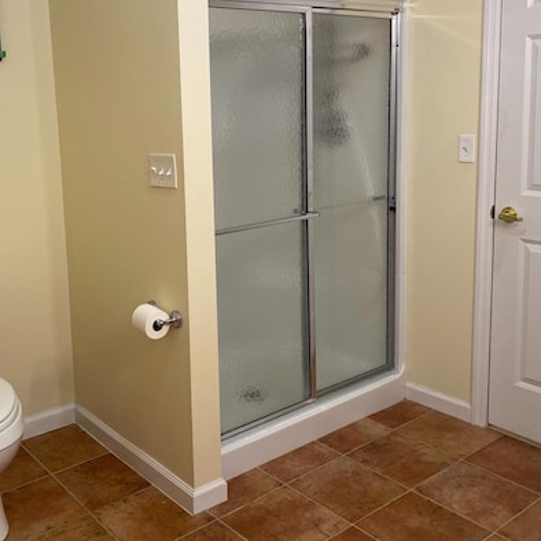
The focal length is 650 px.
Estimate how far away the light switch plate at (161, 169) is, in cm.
211.1
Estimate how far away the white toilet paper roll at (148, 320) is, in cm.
213.1
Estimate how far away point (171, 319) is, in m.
2.14
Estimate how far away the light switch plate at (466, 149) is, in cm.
262.7
